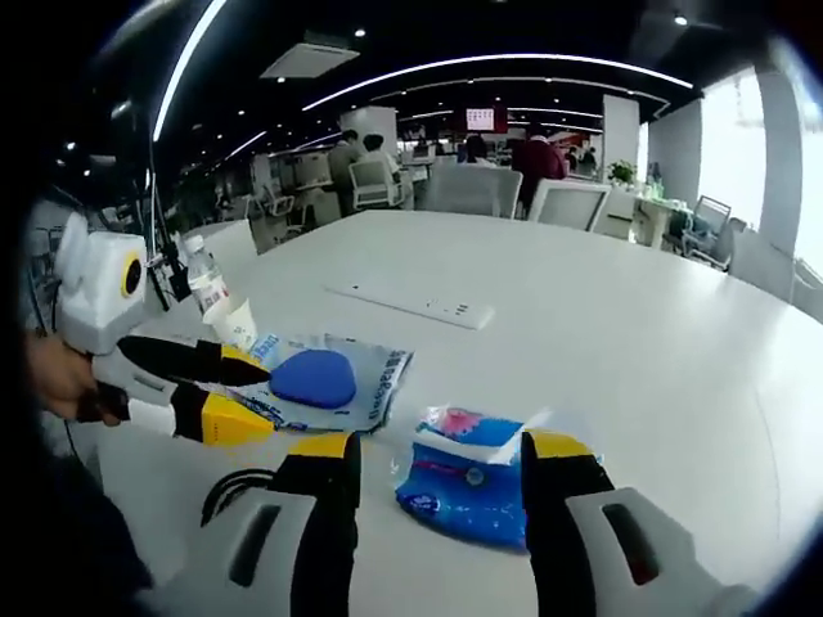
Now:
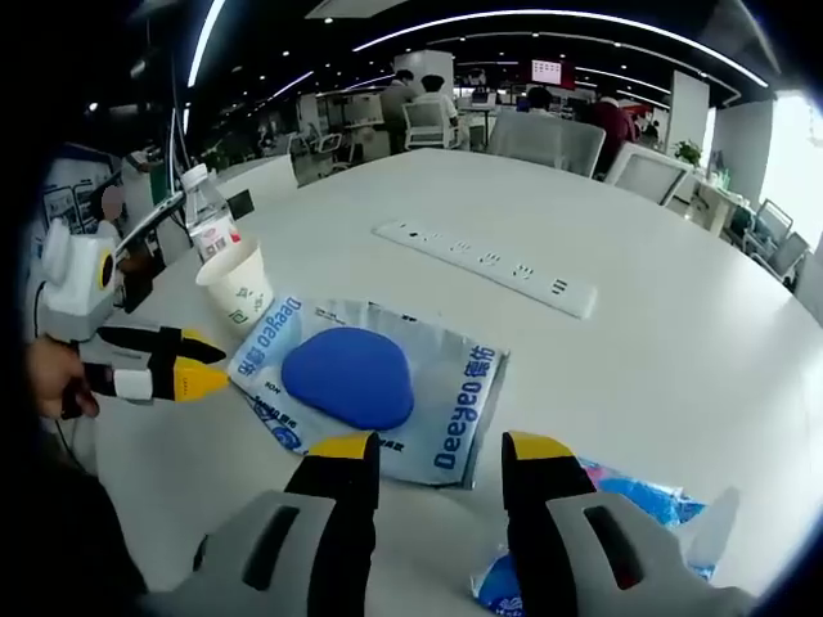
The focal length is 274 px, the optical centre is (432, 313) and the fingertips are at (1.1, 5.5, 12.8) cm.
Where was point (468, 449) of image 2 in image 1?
[385, 404]
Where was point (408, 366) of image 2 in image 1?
[352, 368]
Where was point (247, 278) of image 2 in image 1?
[240, 320]
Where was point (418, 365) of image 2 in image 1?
[358, 366]
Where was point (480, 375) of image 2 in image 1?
[394, 365]
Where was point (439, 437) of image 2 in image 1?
[370, 402]
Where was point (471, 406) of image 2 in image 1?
[388, 381]
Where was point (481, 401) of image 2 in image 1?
[395, 378]
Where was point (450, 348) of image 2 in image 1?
[378, 354]
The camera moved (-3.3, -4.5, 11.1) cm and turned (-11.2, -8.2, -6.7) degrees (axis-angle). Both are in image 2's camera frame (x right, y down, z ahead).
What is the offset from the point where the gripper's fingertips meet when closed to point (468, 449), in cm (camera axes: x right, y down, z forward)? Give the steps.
Same point in image 1: (385, 404)
Lens distortion: small
With the camera's turn undone = (385, 404) rotated by (11.2, 8.2, 6.7) degrees = (419, 343)
Disparity in y = 343 - 449 = -106 px
Pixels from centre = 343 - 313 = 30 px
Depth = (focal length · move down - pixels from centre · move ahead) / disparity = (274 · (-4.5) - 30 · 11.1) / (-106) = (-1233 - 333) / (-106) = -1566 / (-106) = 14.8 cm
Right of the camera ≈ 2.1 cm
Down from the camera ≈ 8.2 cm
Offset = (right, down, depth) - fingertips = (2.1, 8.2, 14.8) - (1.1, 5.5, 12.8) = (1.0, 2.7, 2.0) cm
Between the fingers? no
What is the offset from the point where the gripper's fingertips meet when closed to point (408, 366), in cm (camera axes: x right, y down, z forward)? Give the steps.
Same point in image 1: (352, 368)
Lens distortion: small
With the camera's turn undone = (352, 368) rotated by (11.2, 8.2, 6.7) degrees = (392, 306)
Disparity in y = 306 - 366 = -60 px
Pixels from centre = 306 - 313 = -7 px
Depth = (focal length · move down - pixels from centre · move ahead) / disparity = (274 · (-4.5) - (-7) · 11.1) / (-60) = (-1233 - (-77.7)) / (-60) = -1155.3 / (-60) = 19.3 cm
Right of the camera = (x - centre x) · depth / focal length = (408 - 432) · 19.3 / 274 = -1.7 cm
Down from the camera = (y - centre y) · depth / focal length = (366 - 313) · 19.3 / 274 = 3.7 cm
Offset = (right, down, depth) - fingertips = (-1.7, 3.7, 19.3) - (1.1, 5.5, 12.8) = (-2.8, -1.8, 6.5) cm
Between the fingers? no
